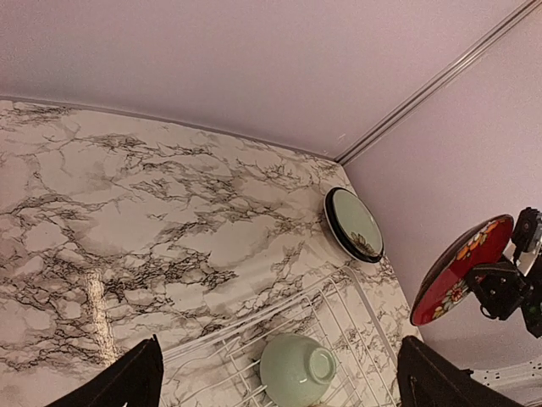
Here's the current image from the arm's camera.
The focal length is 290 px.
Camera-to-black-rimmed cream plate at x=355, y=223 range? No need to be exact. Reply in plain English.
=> The distance between the lens and the black-rimmed cream plate at x=355, y=223 is 724 millimeters.
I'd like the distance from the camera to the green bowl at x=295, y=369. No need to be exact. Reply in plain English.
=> Measured from the camera, the green bowl at x=295, y=369 is 327 millimeters away.
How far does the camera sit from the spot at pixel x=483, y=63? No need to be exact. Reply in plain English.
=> Seen from the camera, the spot at pixel x=483, y=63 lies at a depth of 627 millimeters.
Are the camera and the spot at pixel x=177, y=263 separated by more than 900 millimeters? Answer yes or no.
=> no
